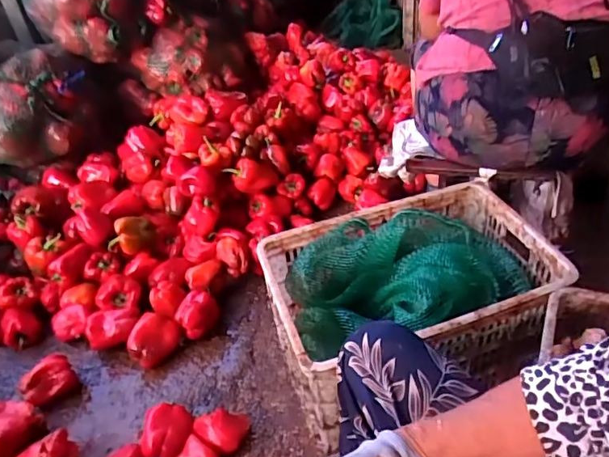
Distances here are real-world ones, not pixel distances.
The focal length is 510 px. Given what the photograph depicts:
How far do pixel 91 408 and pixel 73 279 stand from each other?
33.6 centimetres

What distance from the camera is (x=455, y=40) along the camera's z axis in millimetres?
1027

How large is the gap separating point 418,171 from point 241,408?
64.5 centimetres

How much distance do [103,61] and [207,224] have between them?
2.091 feet

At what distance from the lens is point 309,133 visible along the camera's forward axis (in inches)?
66.58

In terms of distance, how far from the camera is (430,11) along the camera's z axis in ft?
3.727

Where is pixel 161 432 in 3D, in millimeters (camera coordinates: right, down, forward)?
(-265, 386, 960)

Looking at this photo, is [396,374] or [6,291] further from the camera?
[6,291]

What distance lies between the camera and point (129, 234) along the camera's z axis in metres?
1.323

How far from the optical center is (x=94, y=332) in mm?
1168

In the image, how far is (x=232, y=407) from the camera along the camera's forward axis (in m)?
1.062

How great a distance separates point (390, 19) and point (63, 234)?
5.815 ft

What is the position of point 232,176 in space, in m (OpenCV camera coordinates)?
(-0.189, -0.135, 1.399)

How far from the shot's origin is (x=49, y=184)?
1536mm

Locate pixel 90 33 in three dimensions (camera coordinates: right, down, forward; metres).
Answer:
(-0.581, -0.529, 1.487)

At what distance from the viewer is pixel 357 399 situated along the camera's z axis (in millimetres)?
555

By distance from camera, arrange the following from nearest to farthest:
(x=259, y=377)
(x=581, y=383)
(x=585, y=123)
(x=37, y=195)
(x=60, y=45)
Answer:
1. (x=581, y=383)
2. (x=585, y=123)
3. (x=259, y=377)
4. (x=37, y=195)
5. (x=60, y=45)

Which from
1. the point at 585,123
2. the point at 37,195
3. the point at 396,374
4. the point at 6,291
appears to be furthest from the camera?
the point at 37,195

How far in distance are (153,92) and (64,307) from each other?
0.789 metres

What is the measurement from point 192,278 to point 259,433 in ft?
1.460

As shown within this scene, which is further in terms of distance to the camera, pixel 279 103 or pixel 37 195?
pixel 279 103

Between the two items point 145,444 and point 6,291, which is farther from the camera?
point 6,291

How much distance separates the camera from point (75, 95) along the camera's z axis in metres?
1.546
